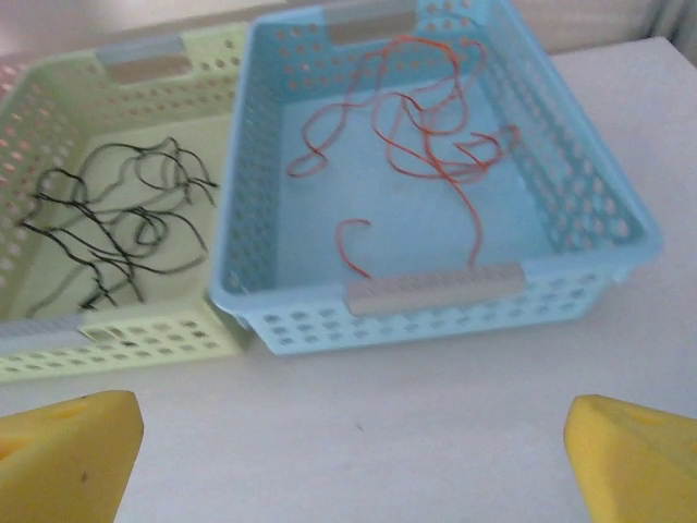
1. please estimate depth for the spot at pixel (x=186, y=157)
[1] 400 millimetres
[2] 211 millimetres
[1]
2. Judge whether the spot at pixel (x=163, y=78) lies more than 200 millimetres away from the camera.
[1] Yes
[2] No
[1]
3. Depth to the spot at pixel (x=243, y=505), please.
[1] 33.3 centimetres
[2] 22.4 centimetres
[2]
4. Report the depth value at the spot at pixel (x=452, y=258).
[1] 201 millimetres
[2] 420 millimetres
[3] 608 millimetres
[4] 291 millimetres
[4]
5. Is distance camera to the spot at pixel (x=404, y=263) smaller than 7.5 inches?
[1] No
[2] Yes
[1]
